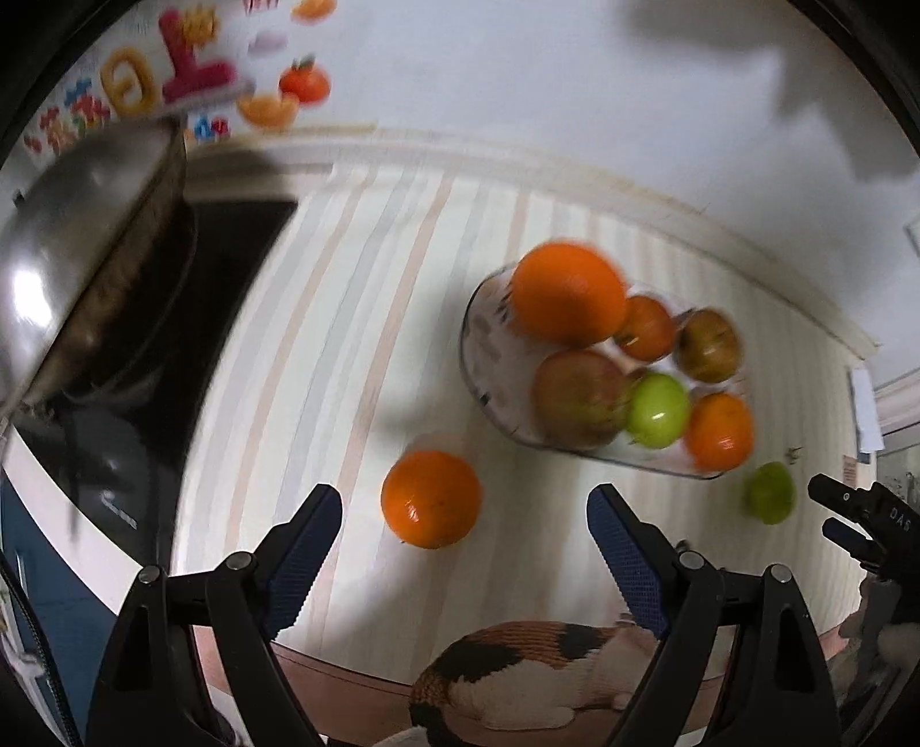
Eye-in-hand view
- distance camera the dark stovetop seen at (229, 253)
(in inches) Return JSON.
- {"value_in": 11.3}
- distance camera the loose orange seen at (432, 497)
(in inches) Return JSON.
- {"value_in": 7.7}
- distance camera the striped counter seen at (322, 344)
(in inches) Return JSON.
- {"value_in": 10.6}
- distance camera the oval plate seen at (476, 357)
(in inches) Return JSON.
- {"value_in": 9.9}
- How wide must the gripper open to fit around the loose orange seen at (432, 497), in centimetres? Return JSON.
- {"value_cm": 6.2}
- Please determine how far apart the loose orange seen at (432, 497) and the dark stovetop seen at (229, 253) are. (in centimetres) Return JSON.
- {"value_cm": 31.5}
